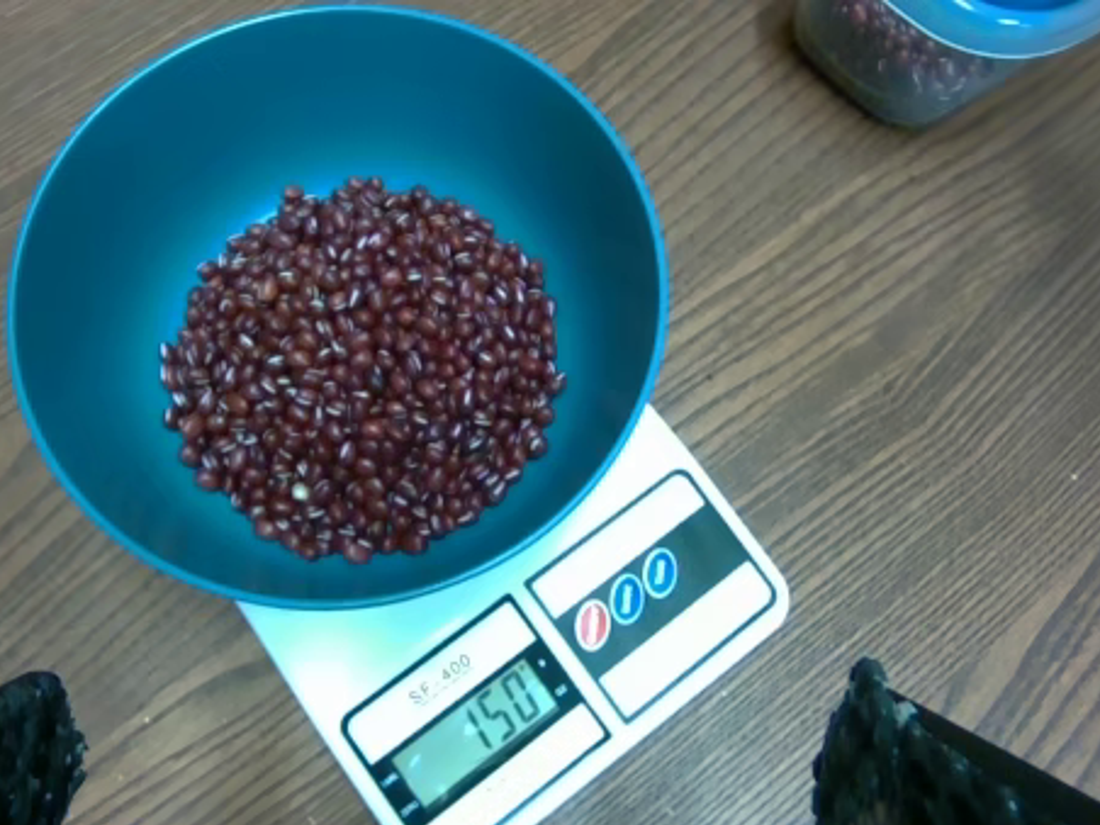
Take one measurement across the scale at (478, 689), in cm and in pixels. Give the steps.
Physical span ~ 15.4 cm
Edge pixels: (333, 755), (722, 496)
Span in pixels = sqrt((722 - 333)**2 + (755 - 496)**2) = 467 px
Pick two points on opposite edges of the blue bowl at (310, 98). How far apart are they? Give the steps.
Physical span ~ 16.6 cm
Edge pixels: (8, 307), (668, 307)
Span in pixels = 668 - 8 = 660 px
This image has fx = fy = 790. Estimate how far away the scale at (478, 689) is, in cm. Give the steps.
Distance from the camera = focal length * physical span / span in pixels = 790 * 15.4 / 467 = 26.1 cm
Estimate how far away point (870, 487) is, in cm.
29.2
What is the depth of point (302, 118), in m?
0.251
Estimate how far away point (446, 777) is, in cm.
24.8
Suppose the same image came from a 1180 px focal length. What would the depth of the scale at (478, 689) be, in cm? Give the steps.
Distance from the camera = focal length * physical span / span in pixels = 1180 * 15.4 / 467 = 38.9 cm
